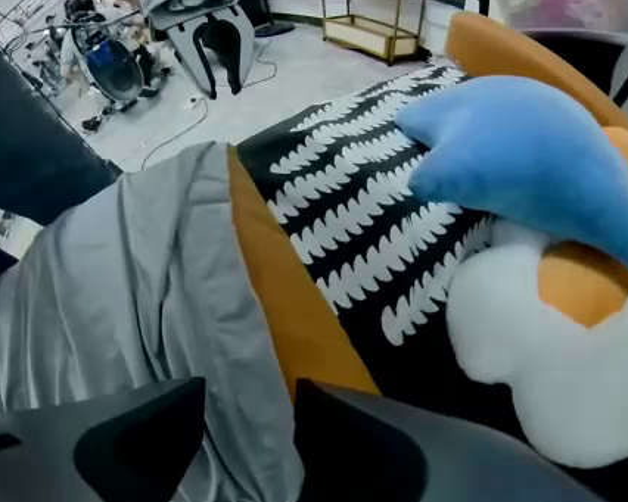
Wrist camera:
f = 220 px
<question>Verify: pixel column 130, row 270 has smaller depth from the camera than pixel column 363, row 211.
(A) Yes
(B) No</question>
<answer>A</answer>
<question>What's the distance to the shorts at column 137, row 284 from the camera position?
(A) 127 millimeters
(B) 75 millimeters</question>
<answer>A</answer>
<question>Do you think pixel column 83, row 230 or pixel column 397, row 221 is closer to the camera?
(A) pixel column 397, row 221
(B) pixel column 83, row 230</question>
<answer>B</answer>
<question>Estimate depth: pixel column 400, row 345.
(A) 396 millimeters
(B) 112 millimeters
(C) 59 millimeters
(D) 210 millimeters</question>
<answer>D</answer>
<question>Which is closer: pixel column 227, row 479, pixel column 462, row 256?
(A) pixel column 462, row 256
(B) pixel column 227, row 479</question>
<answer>B</answer>
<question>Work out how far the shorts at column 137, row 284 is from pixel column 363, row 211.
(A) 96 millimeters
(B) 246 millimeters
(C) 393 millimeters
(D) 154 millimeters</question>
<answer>B</answer>
